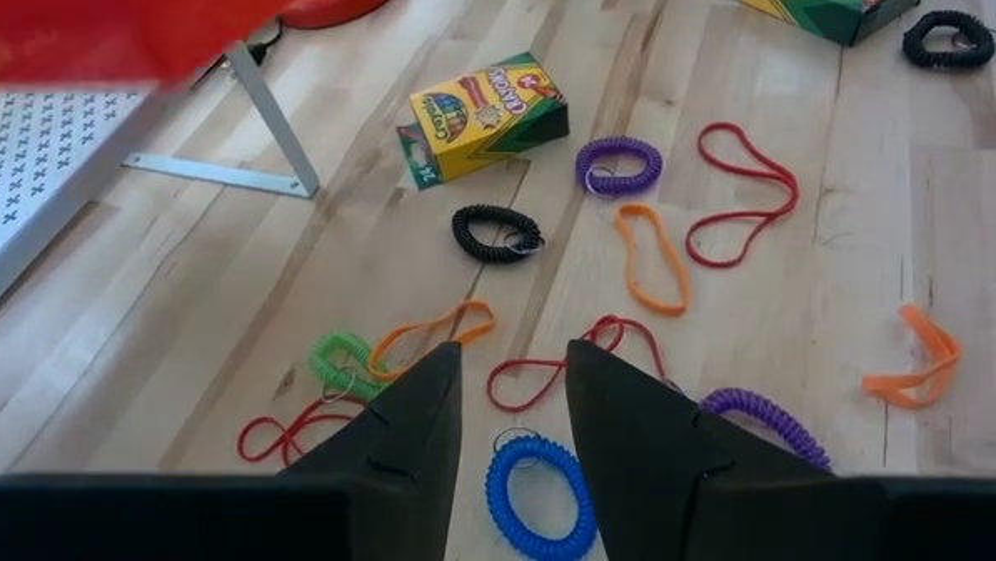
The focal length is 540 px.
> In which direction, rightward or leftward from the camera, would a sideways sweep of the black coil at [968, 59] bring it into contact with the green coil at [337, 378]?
Leftward
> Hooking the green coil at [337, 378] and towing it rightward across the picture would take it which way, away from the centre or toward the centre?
Toward the centre
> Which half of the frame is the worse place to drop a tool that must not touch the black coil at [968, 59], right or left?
Right
